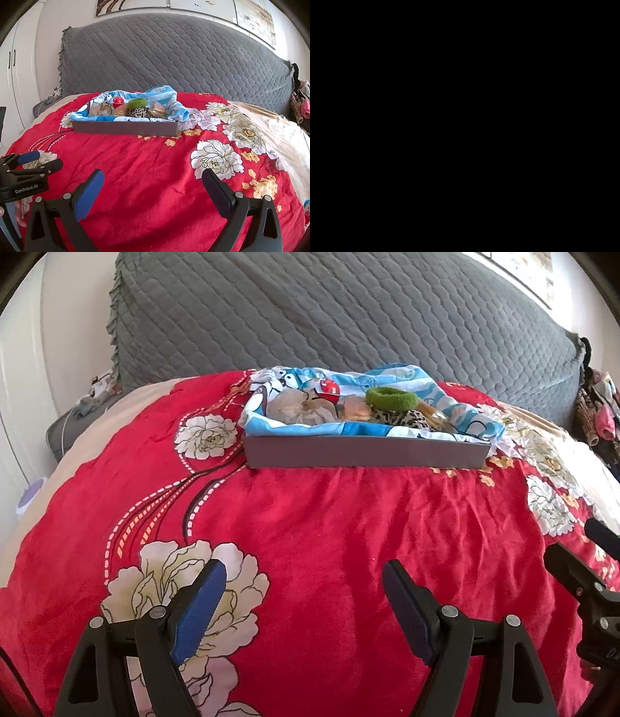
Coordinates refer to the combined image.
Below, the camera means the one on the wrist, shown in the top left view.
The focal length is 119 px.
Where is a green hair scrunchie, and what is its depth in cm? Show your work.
Location: (137, 103)
Endpoints: (127, 106), (147, 100)
Size in pixels = sqrt((147 - 127)**2 + (106 - 100)**2) = 21 px
True size ~ 5.8 cm
Distance = focal length * true size / size in pixels = 119 * 5.8 / 21 = 32.9 cm
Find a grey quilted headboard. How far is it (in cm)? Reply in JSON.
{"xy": [174, 58], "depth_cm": 56.9}
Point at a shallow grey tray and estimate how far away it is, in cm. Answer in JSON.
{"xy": [125, 129], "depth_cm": 27.9}
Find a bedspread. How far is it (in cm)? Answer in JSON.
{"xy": [155, 159], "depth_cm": 21.4}
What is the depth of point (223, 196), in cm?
6.6
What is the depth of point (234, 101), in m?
0.629
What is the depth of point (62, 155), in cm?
22.0
